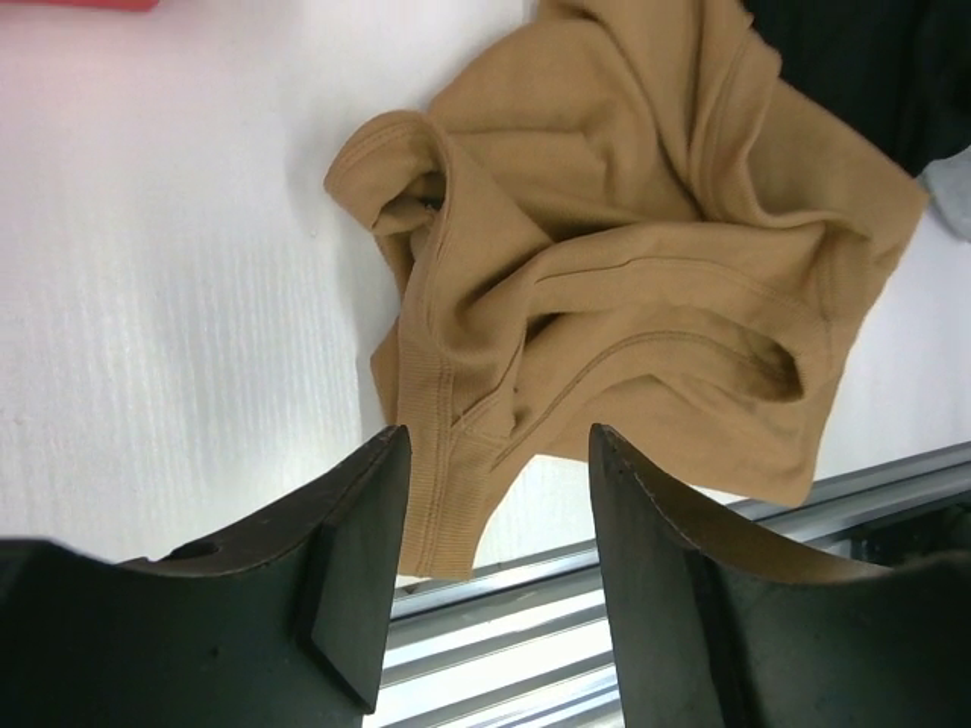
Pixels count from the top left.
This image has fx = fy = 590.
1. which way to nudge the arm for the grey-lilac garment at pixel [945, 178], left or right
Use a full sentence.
For alignment with the grey-lilac garment at pixel [945, 178], the direction of travel is right.
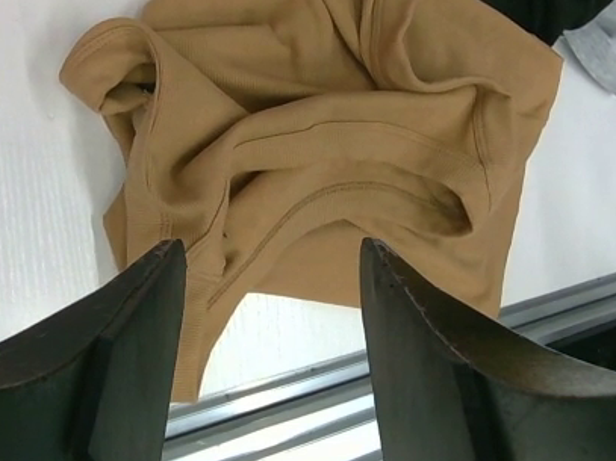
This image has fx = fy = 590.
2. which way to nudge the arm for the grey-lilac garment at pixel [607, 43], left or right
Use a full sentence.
For alignment with the grey-lilac garment at pixel [607, 43], the direction of travel is right.
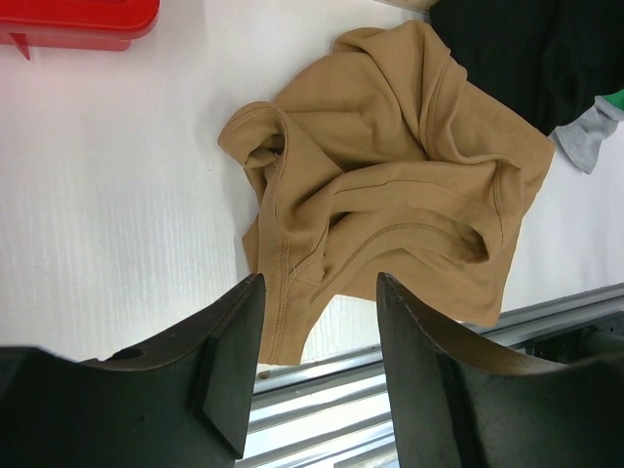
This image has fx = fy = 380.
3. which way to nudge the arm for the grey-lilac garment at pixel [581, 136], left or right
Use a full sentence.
For alignment with the grey-lilac garment at pixel [581, 136], the direction of travel is right.
